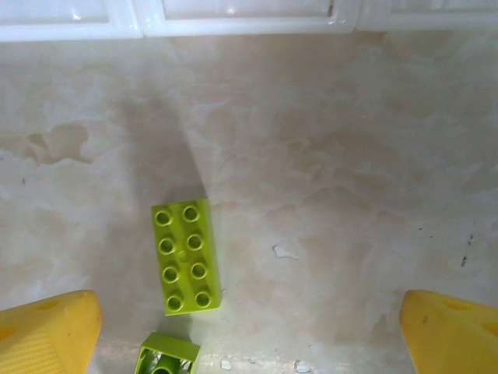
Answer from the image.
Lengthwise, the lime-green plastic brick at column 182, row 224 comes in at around 6.2cm.
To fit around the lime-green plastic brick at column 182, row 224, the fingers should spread 3.2cm.
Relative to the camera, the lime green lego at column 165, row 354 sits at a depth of 17.7cm.
